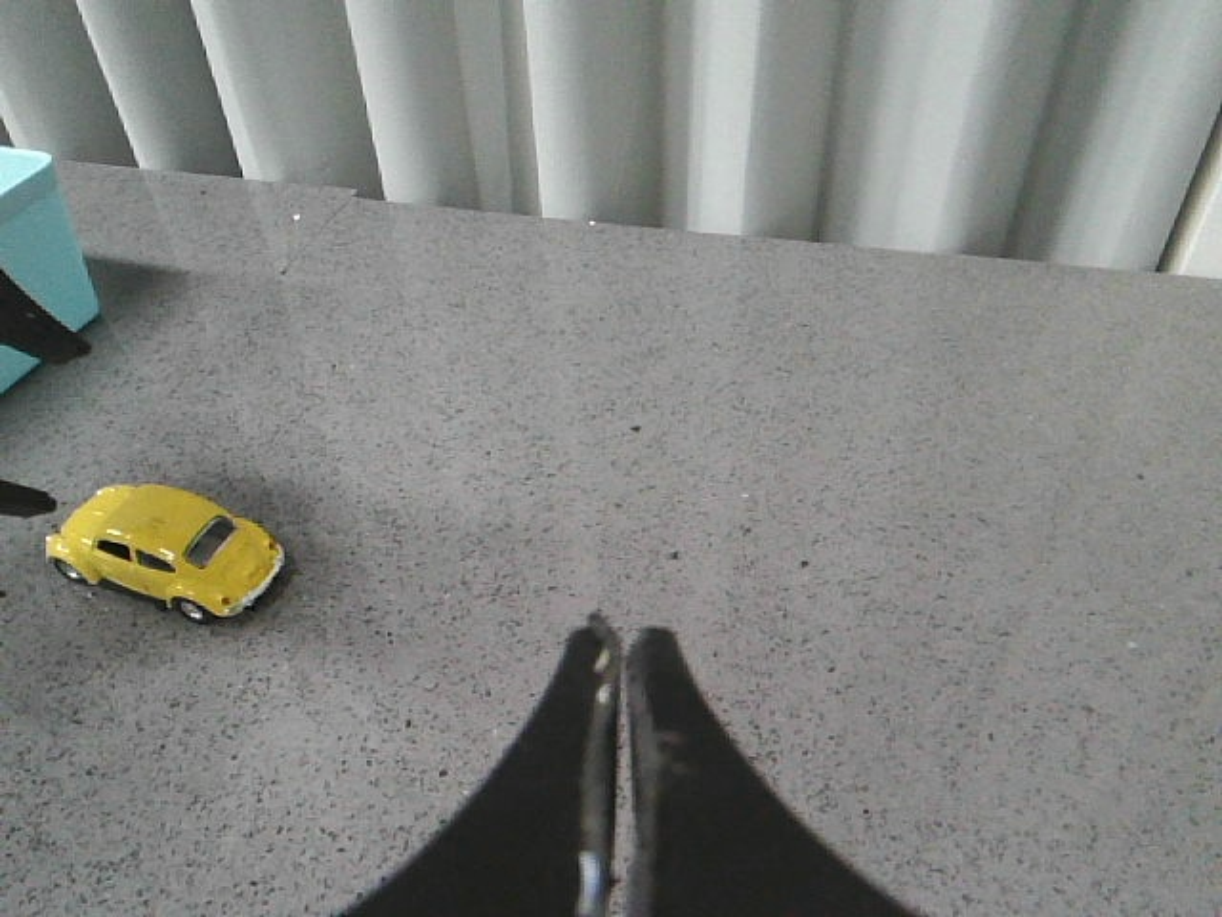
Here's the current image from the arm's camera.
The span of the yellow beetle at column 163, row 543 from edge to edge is 4.7 cm.
